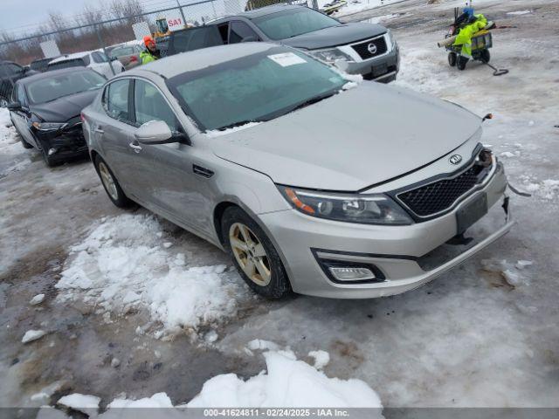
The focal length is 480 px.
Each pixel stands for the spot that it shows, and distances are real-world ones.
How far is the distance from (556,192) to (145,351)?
3.46 metres

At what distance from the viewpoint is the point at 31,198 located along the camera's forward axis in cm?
732

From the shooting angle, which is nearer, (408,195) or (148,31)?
(408,195)

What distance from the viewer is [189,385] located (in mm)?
2811

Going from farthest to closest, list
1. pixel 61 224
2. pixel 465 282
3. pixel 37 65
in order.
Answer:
1. pixel 37 65
2. pixel 61 224
3. pixel 465 282

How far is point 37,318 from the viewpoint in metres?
3.92

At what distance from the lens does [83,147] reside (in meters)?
8.55

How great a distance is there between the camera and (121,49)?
19312mm

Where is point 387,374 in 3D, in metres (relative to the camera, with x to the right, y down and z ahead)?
(0.58, 0.89, 2.57)

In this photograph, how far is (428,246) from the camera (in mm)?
2652

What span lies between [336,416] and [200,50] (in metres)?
3.54

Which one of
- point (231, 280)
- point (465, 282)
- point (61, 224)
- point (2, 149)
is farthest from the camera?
point (2, 149)

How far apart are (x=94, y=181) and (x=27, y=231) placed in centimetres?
165

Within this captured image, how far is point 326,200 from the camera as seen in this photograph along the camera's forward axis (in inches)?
105

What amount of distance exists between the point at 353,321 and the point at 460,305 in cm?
67

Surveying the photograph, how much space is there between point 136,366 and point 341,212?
1.66 meters

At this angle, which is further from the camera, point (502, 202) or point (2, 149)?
point (2, 149)

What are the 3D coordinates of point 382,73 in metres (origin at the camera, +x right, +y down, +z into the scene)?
(1.62, -2.15, 7.52)

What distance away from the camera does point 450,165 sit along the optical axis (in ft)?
9.14

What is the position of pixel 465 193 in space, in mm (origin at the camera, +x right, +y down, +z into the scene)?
(1097, -96, 2809)

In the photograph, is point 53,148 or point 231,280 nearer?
point 231,280

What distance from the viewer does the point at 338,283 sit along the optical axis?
9.05 feet

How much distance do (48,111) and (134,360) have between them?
7.00 m
